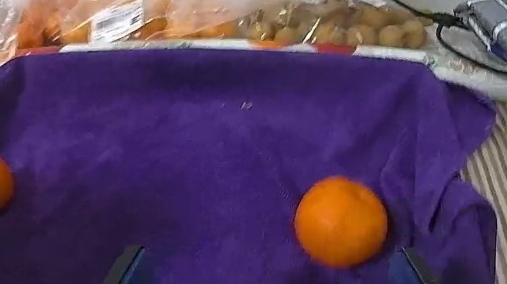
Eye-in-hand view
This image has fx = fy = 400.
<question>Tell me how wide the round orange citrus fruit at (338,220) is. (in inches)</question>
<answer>1.7 inches</answer>
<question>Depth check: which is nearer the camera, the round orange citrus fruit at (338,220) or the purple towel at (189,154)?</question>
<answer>the round orange citrus fruit</answer>
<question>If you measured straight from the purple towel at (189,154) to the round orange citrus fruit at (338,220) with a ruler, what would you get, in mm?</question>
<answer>115 millimetres</answer>
